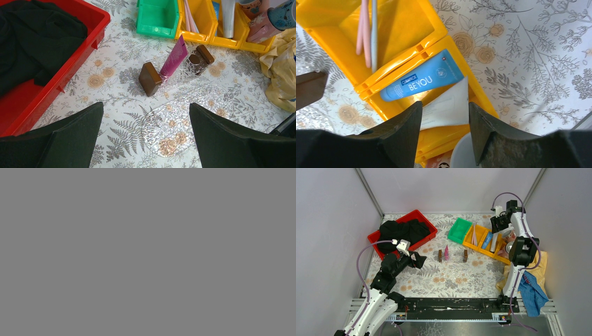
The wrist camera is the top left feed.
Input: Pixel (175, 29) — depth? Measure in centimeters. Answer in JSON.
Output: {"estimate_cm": 45.8}
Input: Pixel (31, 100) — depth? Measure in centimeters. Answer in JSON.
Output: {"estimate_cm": 32.4}
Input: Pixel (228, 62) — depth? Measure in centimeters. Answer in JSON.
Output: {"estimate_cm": 51.9}
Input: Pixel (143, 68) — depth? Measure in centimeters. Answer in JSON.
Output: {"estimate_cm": 35.1}
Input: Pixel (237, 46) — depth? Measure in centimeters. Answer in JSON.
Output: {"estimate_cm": 51.2}
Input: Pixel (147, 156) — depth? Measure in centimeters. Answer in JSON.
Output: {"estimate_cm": 33.3}
